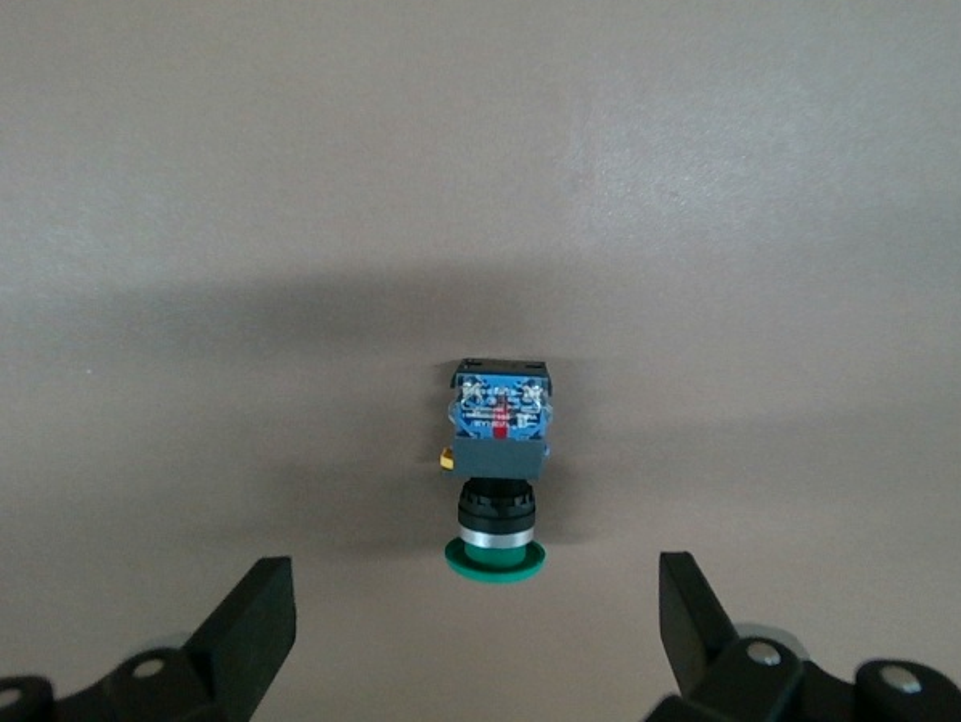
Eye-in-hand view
button visible?
Yep.
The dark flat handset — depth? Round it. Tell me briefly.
There isn't a dark flat handset in this view.
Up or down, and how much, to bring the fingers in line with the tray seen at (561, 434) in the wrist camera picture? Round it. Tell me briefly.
I can't spot any tray.
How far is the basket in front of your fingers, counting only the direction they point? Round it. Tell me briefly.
The camera can't see the basket from here.
